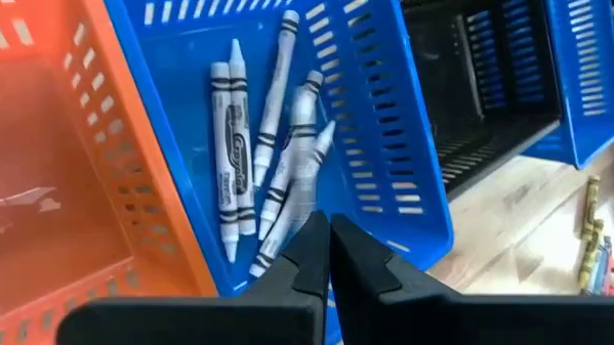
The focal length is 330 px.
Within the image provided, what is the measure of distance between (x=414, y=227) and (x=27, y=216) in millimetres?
169

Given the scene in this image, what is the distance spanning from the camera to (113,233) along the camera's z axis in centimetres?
13.4

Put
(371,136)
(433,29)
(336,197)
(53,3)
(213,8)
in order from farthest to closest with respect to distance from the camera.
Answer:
(433,29), (336,197), (371,136), (213,8), (53,3)

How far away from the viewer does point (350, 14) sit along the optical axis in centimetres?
15.8

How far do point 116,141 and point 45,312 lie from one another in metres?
0.074

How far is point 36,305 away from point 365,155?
158 millimetres

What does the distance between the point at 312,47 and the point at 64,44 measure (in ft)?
0.373

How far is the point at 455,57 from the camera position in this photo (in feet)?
0.867

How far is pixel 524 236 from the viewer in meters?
0.330

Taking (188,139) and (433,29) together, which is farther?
(433,29)

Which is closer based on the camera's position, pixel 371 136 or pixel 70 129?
pixel 70 129

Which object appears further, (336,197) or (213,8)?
(336,197)

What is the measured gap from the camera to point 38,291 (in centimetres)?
12.1

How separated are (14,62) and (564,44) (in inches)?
15.73

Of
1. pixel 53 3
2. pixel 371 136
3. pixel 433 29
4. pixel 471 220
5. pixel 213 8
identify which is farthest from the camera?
pixel 471 220

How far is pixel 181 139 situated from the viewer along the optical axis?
0.147m

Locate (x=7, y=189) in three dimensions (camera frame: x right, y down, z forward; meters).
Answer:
(-0.108, 0.006, 0.116)

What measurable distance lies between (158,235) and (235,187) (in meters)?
0.049

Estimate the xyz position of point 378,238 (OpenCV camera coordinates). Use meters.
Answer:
(0.038, 0.035, 0.178)

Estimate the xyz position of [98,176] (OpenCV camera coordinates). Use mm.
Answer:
(-84, 2, 131)

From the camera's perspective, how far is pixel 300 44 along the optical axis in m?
0.181

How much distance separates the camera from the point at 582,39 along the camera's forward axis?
0.299 meters

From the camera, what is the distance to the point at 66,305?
0.406 feet
